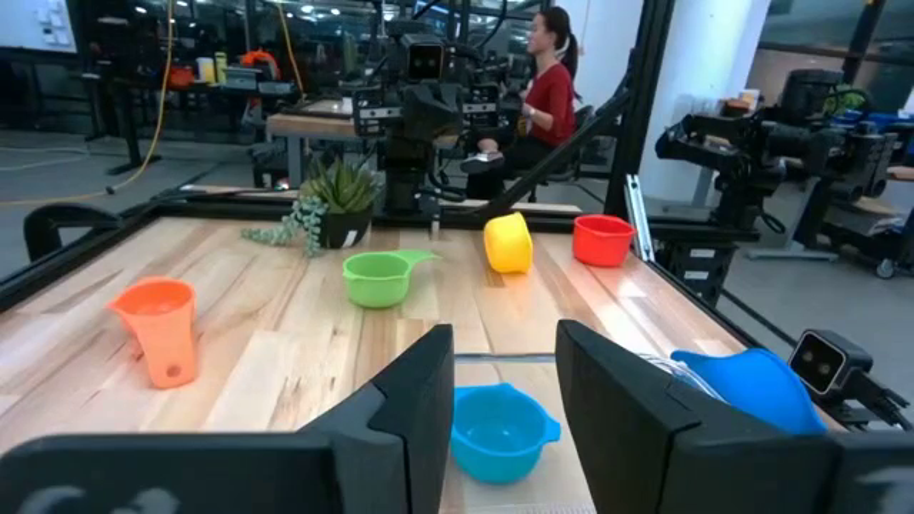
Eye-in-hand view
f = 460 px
Would you need to slide right to line up with the orange cup at <153, 306>? Yes or no?
no
From the tips of the fingers, how far forward along the approach axis is the orange cup at <153, 306>?
about 28.3 centimeters
How far does the light-blue cup at <503, 429> sit from the gripper fingertips?
about 23.4 centimeters
